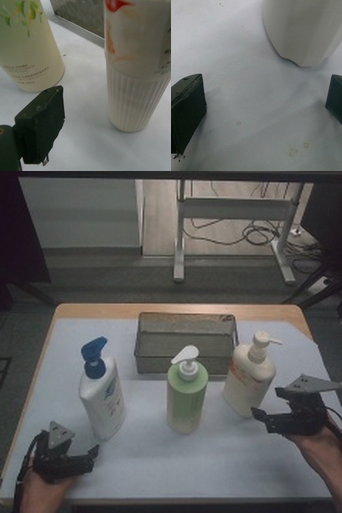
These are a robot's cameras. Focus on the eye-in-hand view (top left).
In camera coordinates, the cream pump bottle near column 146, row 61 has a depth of 3.6 in.
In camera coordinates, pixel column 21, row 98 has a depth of 9.7 in.
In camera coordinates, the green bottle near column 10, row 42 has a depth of 6.7 in.
